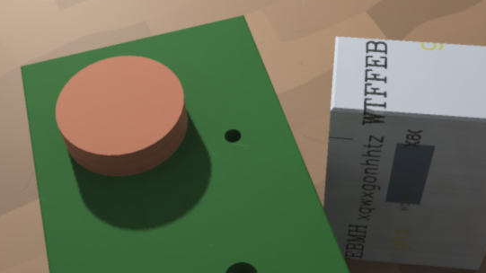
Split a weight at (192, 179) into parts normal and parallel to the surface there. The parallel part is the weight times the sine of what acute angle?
0 degrees

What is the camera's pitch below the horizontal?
54 degrees

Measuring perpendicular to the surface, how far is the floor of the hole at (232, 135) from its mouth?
0.6 cm

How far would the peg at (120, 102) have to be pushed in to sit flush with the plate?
1.1 cm

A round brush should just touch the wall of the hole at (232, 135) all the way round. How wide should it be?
0.5 cm

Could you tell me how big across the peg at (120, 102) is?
3.9 cm

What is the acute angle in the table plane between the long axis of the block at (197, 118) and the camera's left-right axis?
74 degrees

